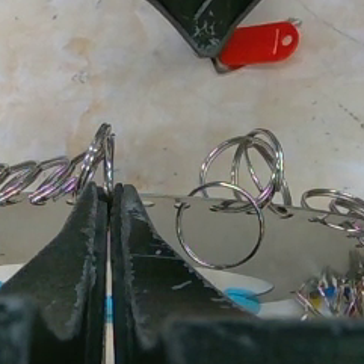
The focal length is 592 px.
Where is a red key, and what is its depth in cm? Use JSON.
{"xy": [260, 39], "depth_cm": 30.9}
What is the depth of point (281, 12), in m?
0.329
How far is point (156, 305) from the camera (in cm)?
7.7
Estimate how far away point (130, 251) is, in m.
0.100
